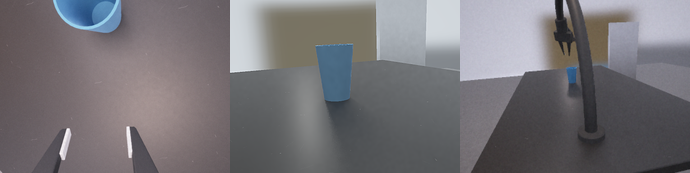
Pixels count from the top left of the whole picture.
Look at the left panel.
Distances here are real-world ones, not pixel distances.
How far is the spot at pixel <95, 124> from the spot at pixel <105, 50>? Answer: 5.5 in
The cup near <90, 14> is how far from the camera? Answer: 10.7 in
How far away from the viewer does the spot at pixel <95, 124> sit? Answer: 12.4 in
What's the camera depth reading for the spot at pixel <77, 0>? Answer: 8.8 in
what is distance of the spot at pixel <47, 18> to the camera Answer: 11.5 in
